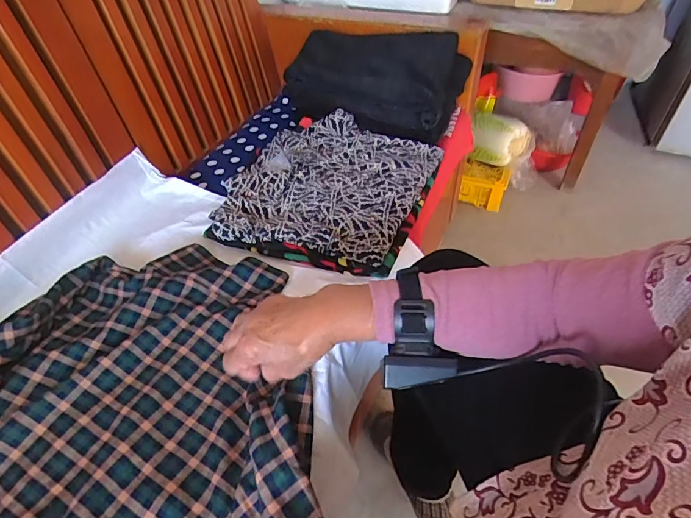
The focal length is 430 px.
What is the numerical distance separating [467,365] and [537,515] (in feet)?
0.413

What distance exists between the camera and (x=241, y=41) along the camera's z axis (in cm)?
95.8

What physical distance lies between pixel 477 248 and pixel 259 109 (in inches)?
31.36

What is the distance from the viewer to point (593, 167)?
137.2cm

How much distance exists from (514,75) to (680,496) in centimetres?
177.9

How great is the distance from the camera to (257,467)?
40.2 centimetres

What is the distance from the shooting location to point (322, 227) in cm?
65.0

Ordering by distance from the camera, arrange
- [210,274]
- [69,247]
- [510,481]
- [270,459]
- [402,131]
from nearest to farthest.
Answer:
[510,481], [270,459], [210,274], [69,247], [402,131]

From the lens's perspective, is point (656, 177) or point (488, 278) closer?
point (488, 278)

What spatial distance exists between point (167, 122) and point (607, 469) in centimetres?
85.9

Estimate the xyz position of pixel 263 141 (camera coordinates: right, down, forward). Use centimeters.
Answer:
(-18.1, -25.9, 93.3)

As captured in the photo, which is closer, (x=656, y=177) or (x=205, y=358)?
(x=205, y=358)

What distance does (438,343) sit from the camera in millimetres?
400

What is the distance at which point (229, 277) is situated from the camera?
600mm

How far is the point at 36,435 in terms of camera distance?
456 millimetres

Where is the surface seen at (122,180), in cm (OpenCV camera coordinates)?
(-39.4, -13.8, 75.0)

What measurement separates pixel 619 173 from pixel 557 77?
2.070ft

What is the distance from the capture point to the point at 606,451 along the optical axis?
248 mm

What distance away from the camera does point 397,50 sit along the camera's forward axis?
876 millimetres

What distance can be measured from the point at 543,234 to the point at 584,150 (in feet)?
0.950

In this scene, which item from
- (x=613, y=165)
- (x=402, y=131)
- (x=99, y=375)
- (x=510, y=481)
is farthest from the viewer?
(x=613, y=165)

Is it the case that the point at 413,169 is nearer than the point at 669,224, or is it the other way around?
the point at 413,169

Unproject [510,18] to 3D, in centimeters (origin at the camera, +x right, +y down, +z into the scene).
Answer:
(42.7, -62.5, 110.5)
